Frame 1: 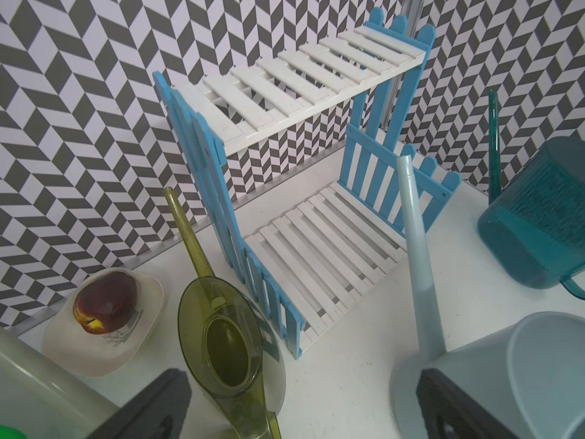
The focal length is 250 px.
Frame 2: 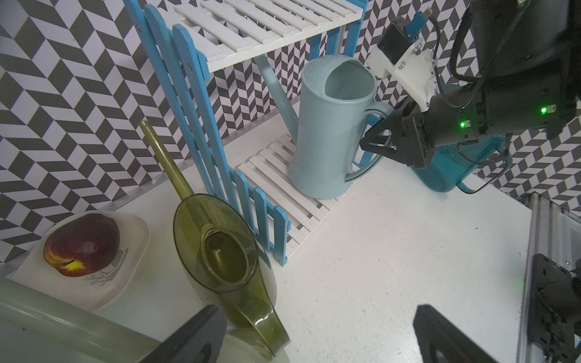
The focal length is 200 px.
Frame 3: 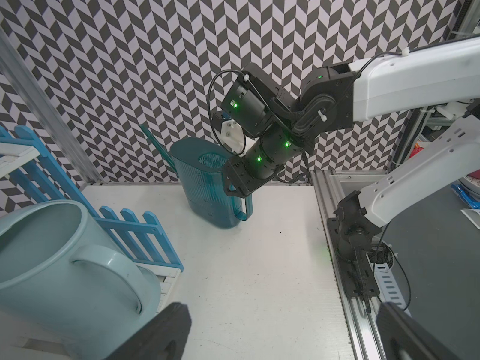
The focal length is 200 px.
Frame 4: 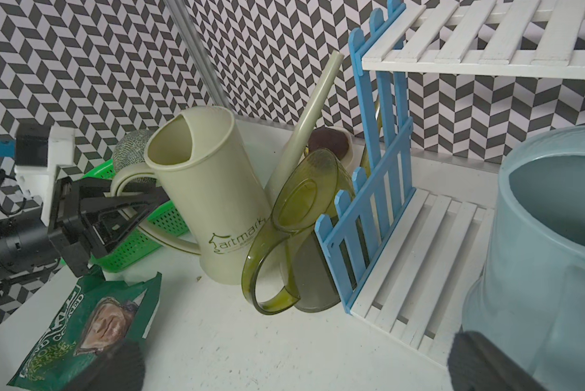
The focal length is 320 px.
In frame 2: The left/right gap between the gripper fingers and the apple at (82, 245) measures 30.8 centimeters left.
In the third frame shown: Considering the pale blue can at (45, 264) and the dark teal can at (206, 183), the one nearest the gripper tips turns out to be the pale blue can.
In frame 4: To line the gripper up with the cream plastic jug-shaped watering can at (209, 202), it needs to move 5.9 centimeters left.
